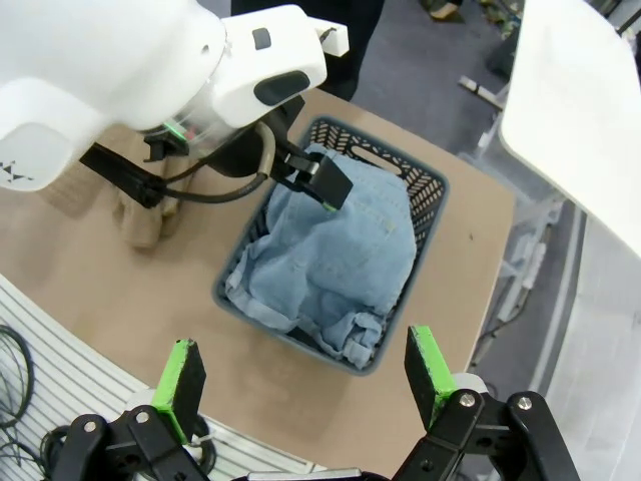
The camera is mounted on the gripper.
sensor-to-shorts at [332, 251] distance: 42 cm
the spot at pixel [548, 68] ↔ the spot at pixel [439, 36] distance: 141 cm
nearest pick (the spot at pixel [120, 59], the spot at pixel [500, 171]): the spot at pixel [120, 59]
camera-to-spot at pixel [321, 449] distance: 51 cm
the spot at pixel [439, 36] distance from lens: 194 cm
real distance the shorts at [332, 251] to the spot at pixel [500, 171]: 162 cm
